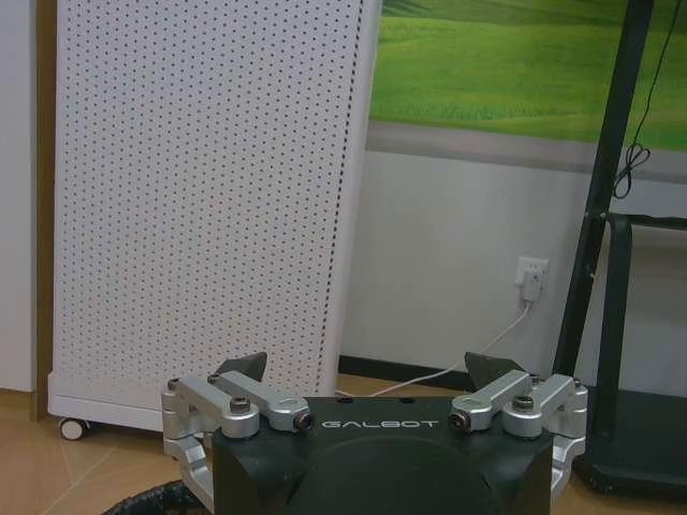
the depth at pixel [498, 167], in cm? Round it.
Its depth is about 121 cm.

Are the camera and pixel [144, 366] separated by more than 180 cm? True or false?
False

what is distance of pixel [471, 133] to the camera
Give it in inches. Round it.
It's about 47 in away.

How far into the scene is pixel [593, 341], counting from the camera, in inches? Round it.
The depth is 49 in.

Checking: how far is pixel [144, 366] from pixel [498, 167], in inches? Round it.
About 41 in.

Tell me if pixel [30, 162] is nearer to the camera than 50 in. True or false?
True

